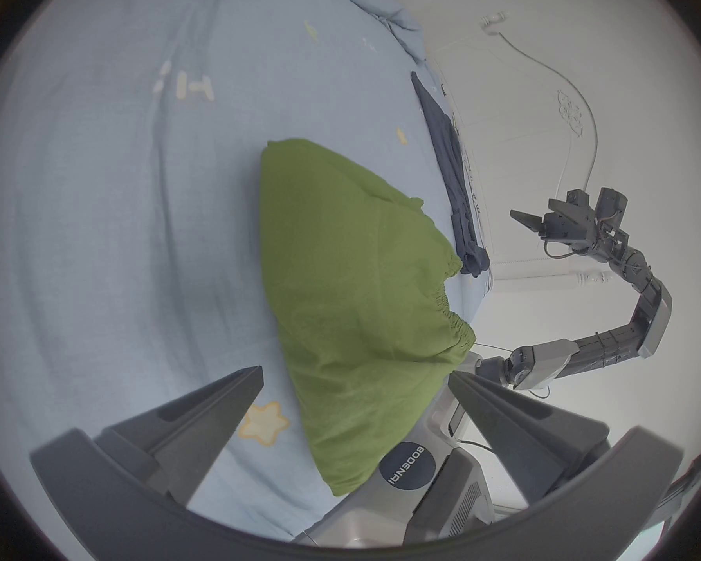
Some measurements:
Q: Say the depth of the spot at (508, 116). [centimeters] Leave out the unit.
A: 57.4
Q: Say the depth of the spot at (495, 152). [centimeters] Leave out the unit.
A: 66.5
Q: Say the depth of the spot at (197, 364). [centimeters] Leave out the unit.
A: 9.4
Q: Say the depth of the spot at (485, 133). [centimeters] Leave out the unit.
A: 66.9
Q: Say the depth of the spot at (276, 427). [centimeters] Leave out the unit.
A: 12.4
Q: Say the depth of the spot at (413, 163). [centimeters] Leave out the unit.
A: 32.2
